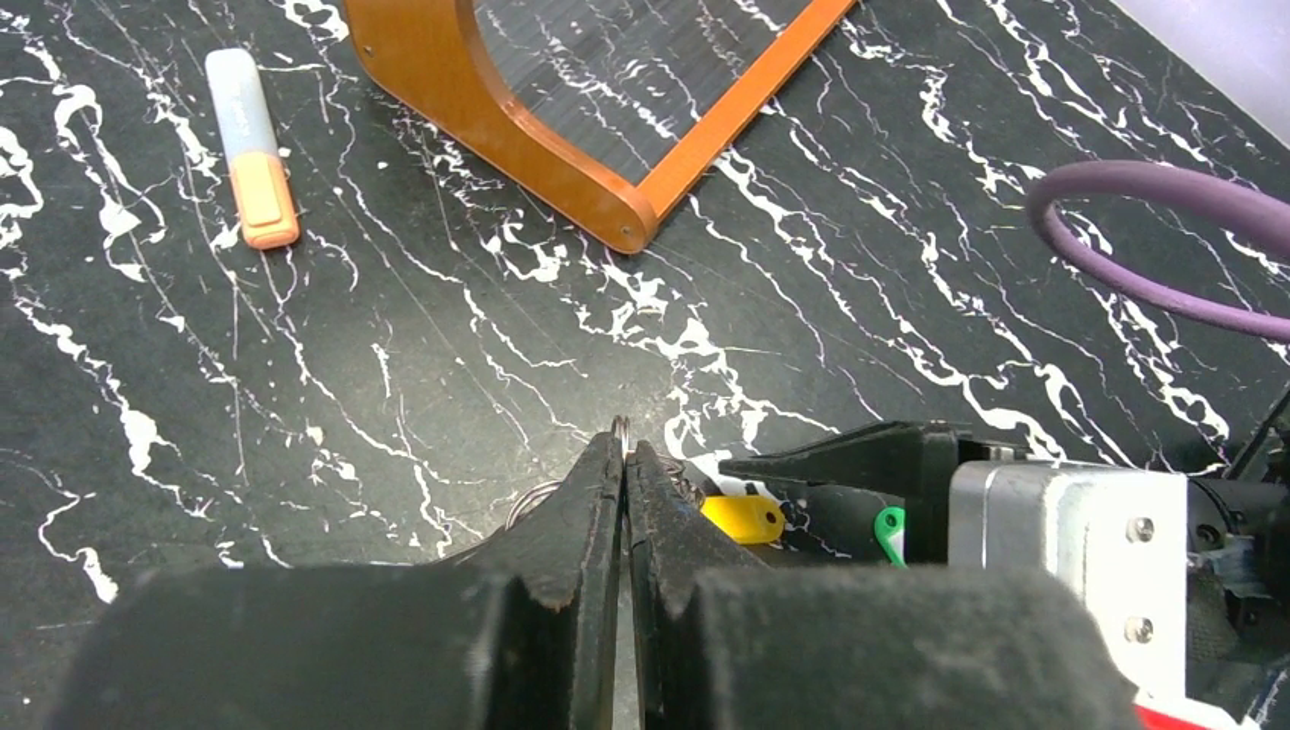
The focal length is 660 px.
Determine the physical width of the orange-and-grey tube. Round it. Roughly 2 cm.
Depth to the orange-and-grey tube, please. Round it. Roughly 30 cm.
